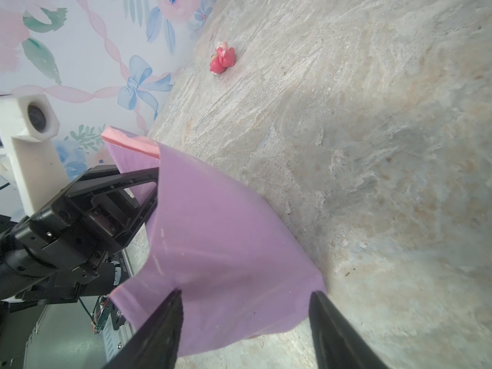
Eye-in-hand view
- Could you tell me the side and height adjustment to line the gripper up with the red toy near (223, 60), in centimetres?
- 4.1 centimetres left, then 10.8 centimetres up
- How far must the jaws travel forward to reach the level of the red toy near (223, 60), in centimetres?
- 41.8 centimetres
